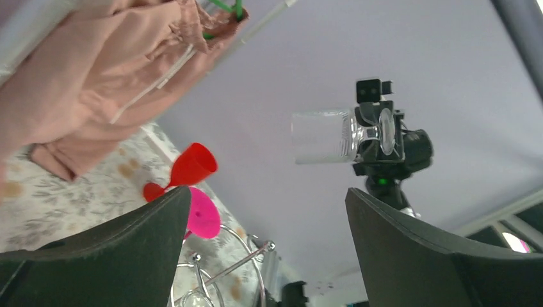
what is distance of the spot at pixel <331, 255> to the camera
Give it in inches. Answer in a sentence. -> The range from the camera to the spot at pixel <331, 255> is 39.5 inches.
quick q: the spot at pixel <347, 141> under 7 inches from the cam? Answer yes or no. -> No
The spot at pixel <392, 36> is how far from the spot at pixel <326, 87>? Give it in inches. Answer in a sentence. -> The vector from the spot at pixel <326, 87> to the spot at pixel <392, 36> has a length of 9.1 inches.
